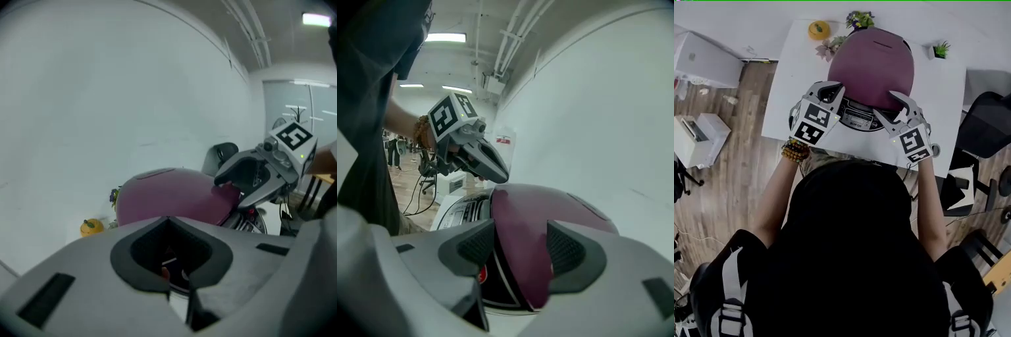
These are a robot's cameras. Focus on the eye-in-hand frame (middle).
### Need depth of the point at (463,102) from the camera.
16.8 cm

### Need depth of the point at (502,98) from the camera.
337.9 cm

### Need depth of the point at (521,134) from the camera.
119.8 cm

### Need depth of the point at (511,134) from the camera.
134.6 cm

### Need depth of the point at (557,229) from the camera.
6.7 cm

